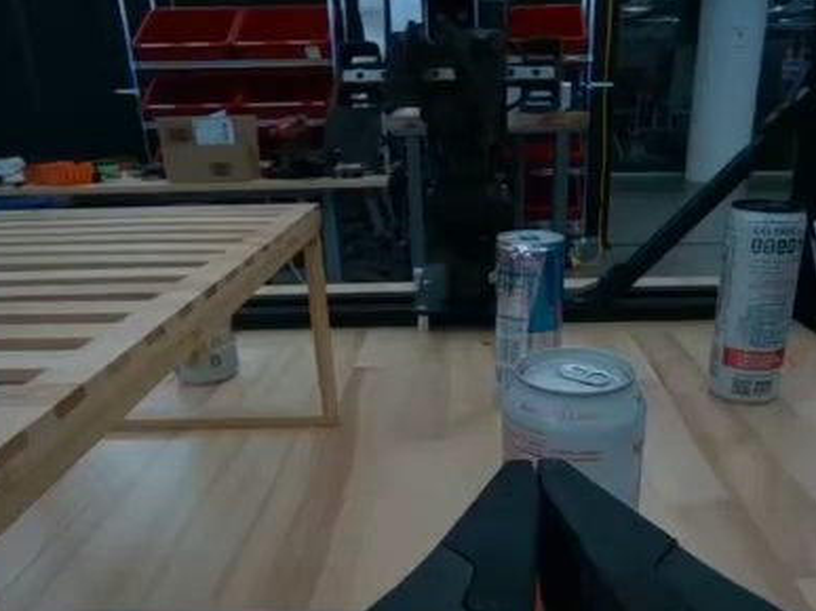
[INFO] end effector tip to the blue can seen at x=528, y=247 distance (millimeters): 391
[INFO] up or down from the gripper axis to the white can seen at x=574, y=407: down
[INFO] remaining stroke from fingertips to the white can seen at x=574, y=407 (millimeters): 167
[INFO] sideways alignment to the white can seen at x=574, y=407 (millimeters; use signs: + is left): -27
